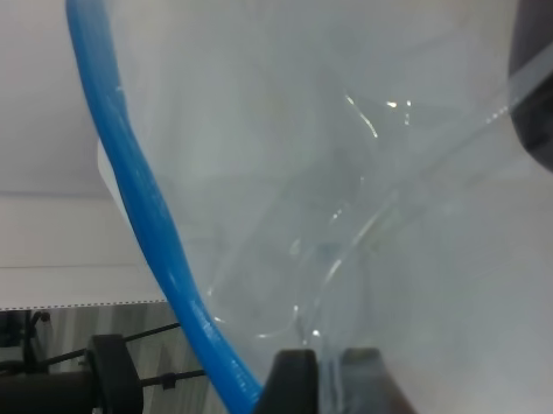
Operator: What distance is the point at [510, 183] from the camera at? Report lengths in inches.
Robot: approx. 10.6 inches
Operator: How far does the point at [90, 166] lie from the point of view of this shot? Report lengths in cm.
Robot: approx. 102.4 centimetres
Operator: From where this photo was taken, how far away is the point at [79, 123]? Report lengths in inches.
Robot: approx. 38.5 inches
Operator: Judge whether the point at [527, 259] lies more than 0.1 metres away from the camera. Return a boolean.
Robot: true
